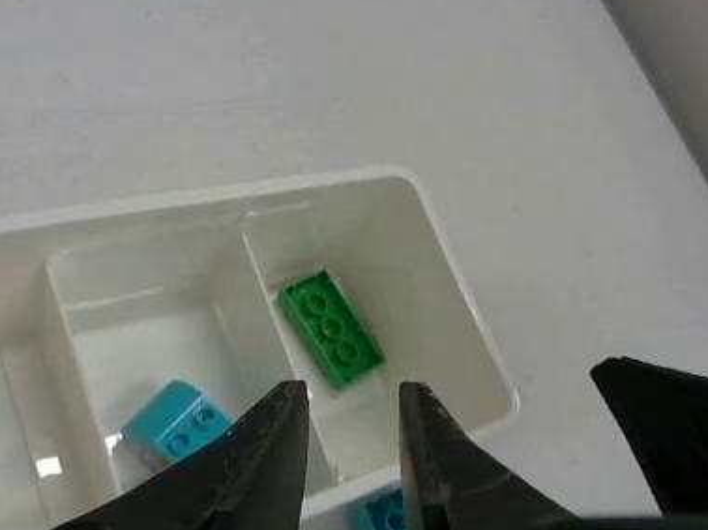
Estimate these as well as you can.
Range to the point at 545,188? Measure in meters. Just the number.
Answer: 0.55
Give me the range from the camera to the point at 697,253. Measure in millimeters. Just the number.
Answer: 594
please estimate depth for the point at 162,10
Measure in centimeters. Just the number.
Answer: 49
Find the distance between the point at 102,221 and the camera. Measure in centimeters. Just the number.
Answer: 30
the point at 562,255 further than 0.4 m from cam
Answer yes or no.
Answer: yes
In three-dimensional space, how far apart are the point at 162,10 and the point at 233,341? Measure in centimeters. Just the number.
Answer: 23
